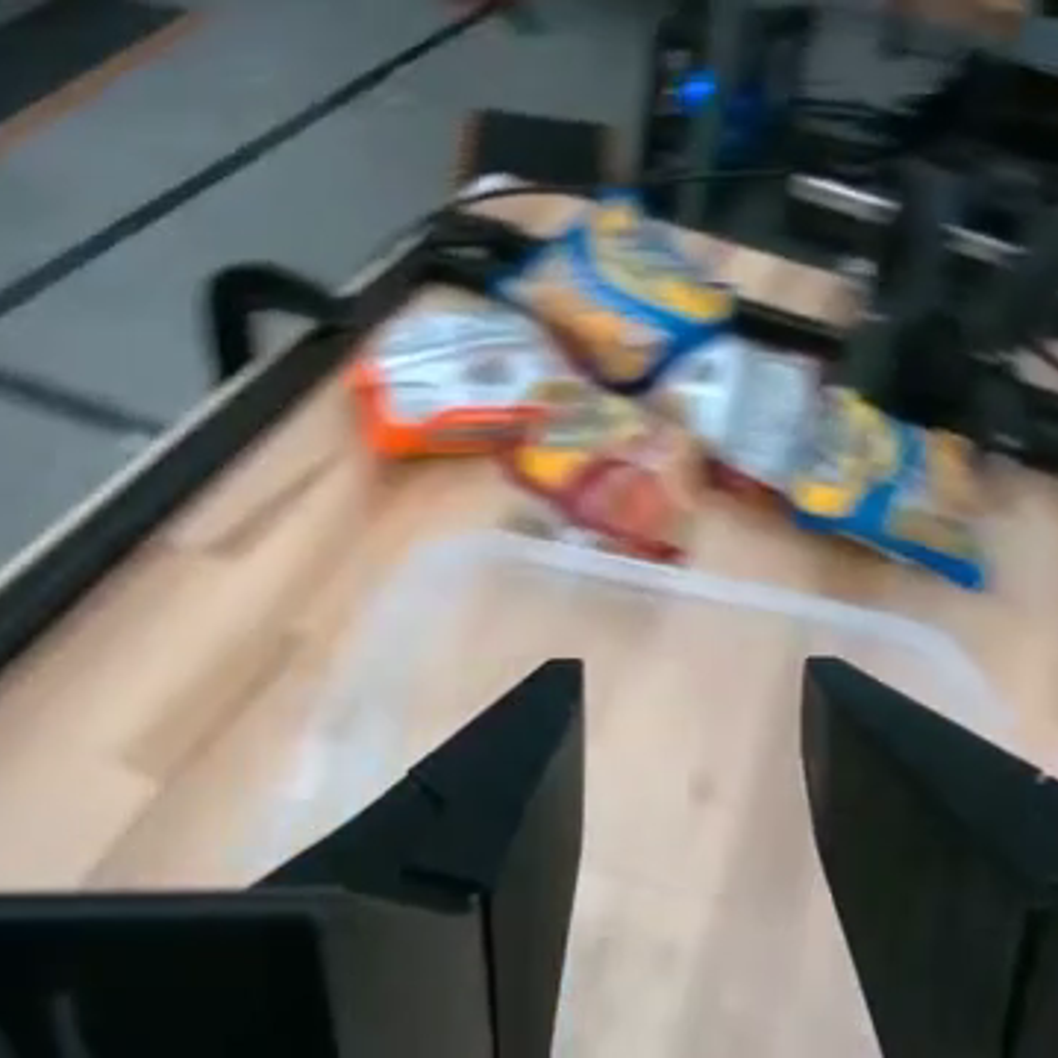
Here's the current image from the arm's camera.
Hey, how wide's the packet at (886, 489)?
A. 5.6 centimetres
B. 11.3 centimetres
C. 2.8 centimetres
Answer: B. 11.3 centimetres
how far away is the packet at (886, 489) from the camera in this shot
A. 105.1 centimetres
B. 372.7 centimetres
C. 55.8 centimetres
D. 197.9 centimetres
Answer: C. 55.8 centimetres
